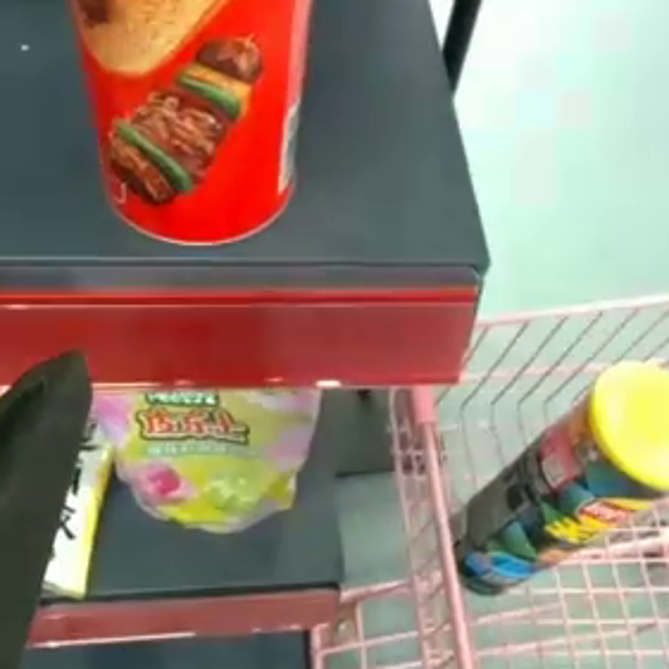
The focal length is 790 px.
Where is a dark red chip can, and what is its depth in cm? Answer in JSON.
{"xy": [191, 39], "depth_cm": 18.7}
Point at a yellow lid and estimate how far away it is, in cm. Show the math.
Location: (641, 424)
Opposite edges: (624, 362), (661, 488)
Size in pixels = sqrt((661 - 624)^2 + (488 - 362)^2) = 131 px
Actual size: about 6.7 cm
Distance = focal length * actual size / size in pixels = 790 * 6.7 / 131 = 40.4 cm
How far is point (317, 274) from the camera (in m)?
0.26
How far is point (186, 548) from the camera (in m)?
0.64
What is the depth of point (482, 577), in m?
0.53
